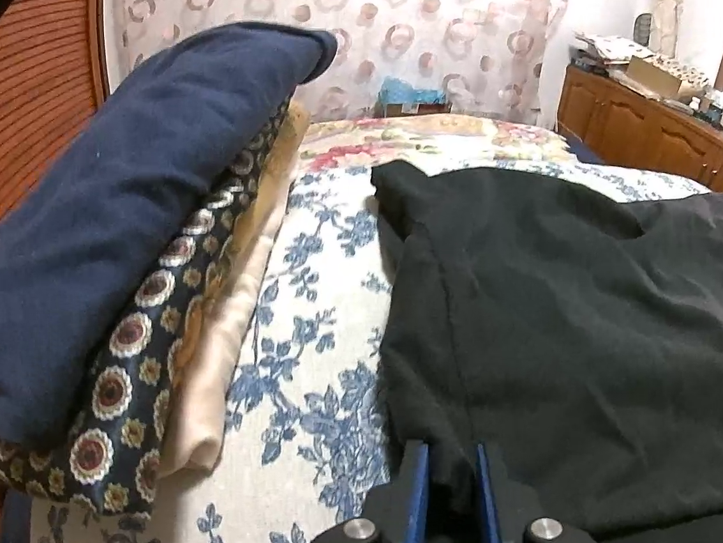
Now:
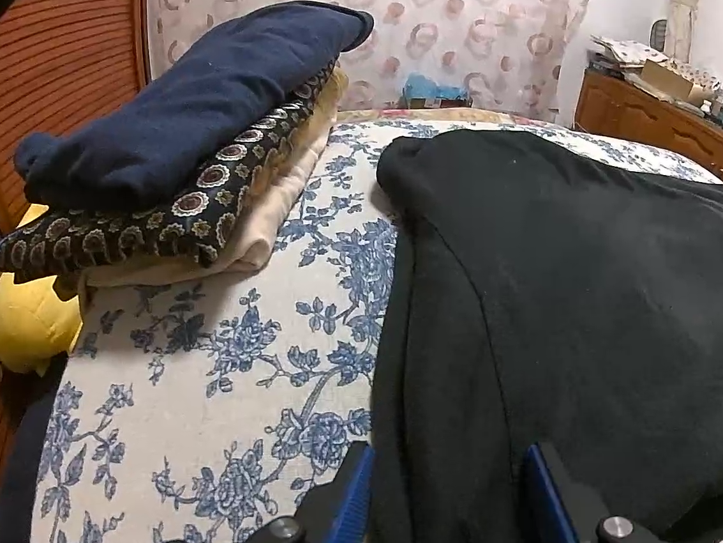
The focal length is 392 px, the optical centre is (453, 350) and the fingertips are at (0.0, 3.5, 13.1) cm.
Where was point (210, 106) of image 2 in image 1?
[86, 254]
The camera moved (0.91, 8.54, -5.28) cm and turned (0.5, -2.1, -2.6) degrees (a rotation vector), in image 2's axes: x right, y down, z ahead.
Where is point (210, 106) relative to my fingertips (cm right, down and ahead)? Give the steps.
In image 1: (86, 254)
Lens distortion: too large to triangulate
Estimated depth ≈ 13.7 cm
Right of the camera ≈ -12.0 cm
Down from the camera ≈ -12.0 cm
Offset = (right, down, depth) - fingertips = (-12.0, -12.0, 13.7) - (0.0, 3.5, 13.1) = (-12.0, -15.5, 0.6) cm
Would closing now pinch that exact spot? no
